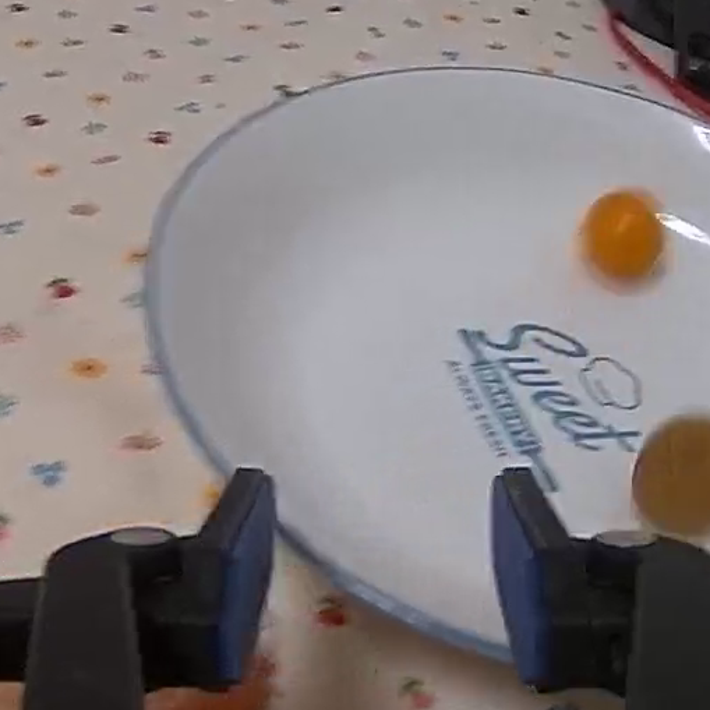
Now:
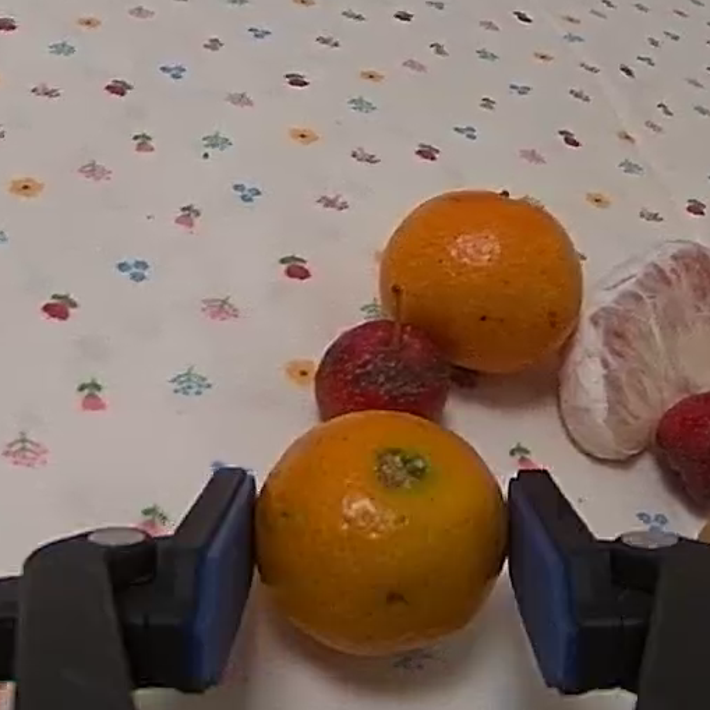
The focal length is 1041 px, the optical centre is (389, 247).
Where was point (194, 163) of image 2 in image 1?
out of view
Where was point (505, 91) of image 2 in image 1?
out of view
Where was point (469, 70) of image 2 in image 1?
out of view
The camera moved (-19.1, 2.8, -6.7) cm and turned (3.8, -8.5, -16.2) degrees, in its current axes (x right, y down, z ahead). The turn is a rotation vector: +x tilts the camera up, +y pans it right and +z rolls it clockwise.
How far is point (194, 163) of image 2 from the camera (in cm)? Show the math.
Same point in image 1: out of view, so can't triangulate
Estimated depth ≈ 26.0 cm
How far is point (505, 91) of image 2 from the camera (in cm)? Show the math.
Same point in image 1: out of view, so can't triangulate
Estimated depth ≈ 33.9 cm
